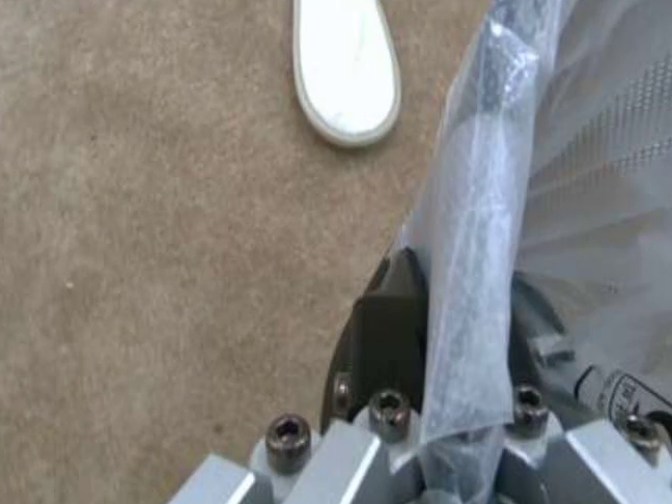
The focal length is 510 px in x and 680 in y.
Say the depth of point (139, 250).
Roughly 44.7 centimeters.
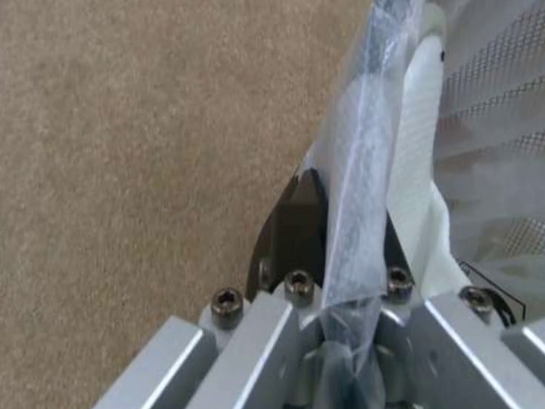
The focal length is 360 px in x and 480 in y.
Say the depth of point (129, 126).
Roughly 40.4 centimeters.
